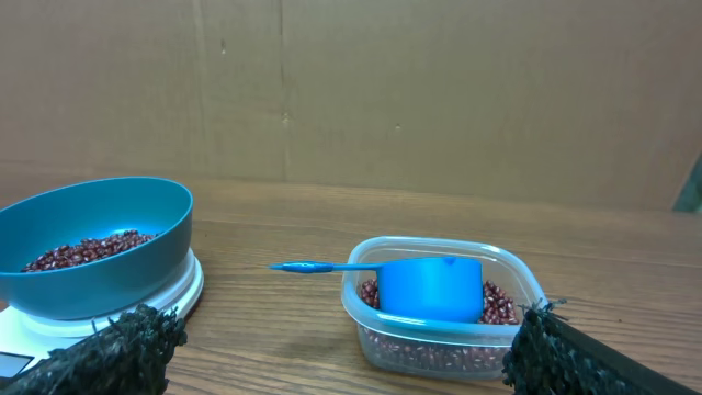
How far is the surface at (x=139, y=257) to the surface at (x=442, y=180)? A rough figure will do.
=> The distance is about 19 inches.
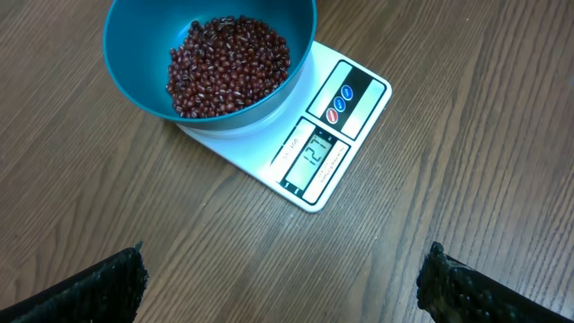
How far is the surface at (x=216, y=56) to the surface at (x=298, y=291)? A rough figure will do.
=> The distance is about 9 inches.
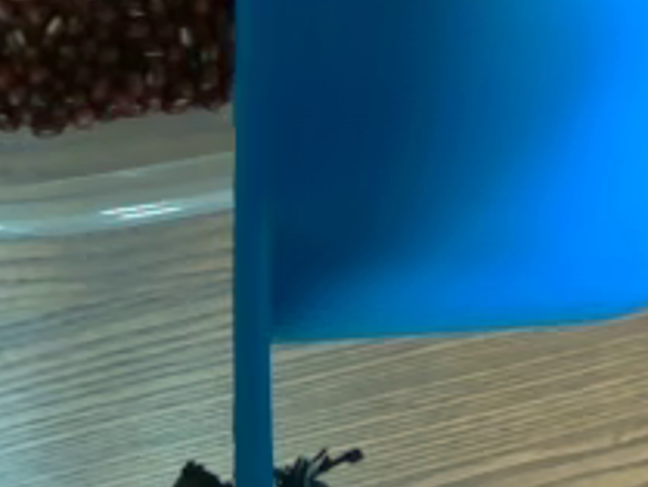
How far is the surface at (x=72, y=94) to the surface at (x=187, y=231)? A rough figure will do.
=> The distance is about 3 inches.
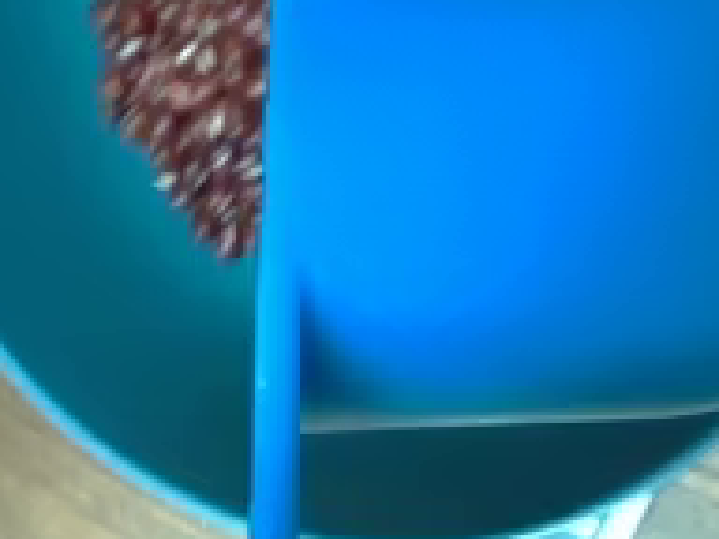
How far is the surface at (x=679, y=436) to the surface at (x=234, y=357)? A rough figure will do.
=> The distance is about 4 inches.
